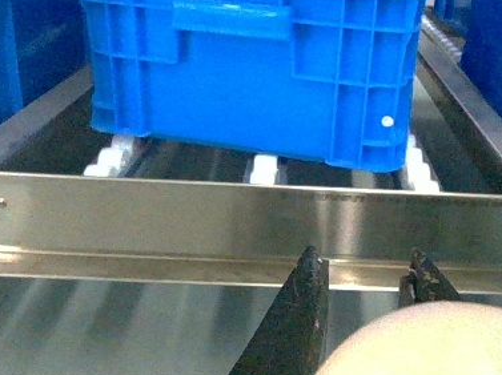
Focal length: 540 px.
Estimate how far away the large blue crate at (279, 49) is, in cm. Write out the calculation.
Actual span ≈ 29.1 cm
Endpoints: (88, 24), (413, 68)
Apparent span = √((413 - 88)² + (68 - 24)²) = 328 px
Depth = focal length · actual span / apparent span = 540 · 29.1 / 328 = 47.9 cm
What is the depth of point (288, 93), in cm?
47.2
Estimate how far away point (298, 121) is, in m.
0.483
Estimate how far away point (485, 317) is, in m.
0.072
